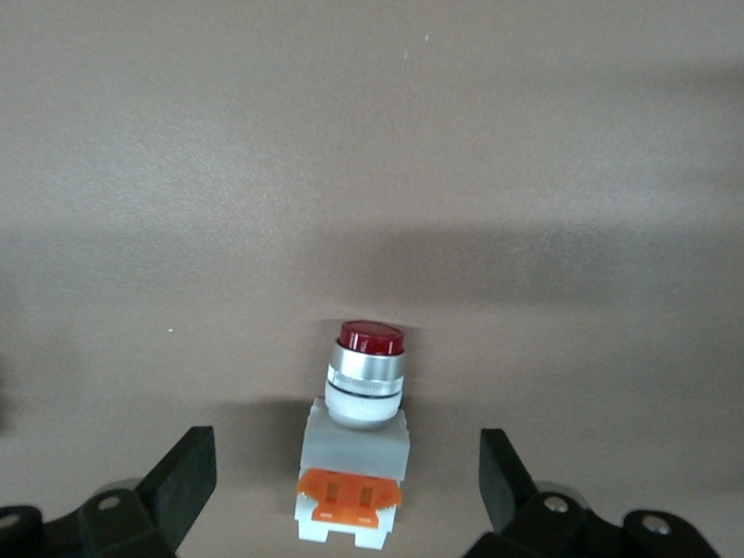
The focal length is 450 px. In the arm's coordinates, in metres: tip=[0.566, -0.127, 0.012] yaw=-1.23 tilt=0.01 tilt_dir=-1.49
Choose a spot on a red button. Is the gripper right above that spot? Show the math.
Red button: at (357, 446)
Where the gripper would land: (347, 454)
Gap right in the picture ~ 0.003 m
Gap up in the picture ~ 0.006 m
Picture right, in the arm's axes = (cos(yaw), sin(yaw)) = (cos(-1.23), sin(-1.23)) = (0.334, -0.942)
Picture up, in the arm's axes = (-sin(yaw), cos(yaw)) = (0.942, 0.334)
Move = gap right * picture right + gap up * picture up = 0.003 * (0.334, -0.942) + 0.006 * (0.942, 0.334) = (0.007, -0.001) m
Target = tip + move = (0.566, -0.127) + (0.007, -0.001) = (0.573, -0.128) m
Distance to move = sqrt(0.007**2 + (-0.001)**2) = 0.007 m
Lined up (within 0.02 m)? 0.007 < 0.02, so yes
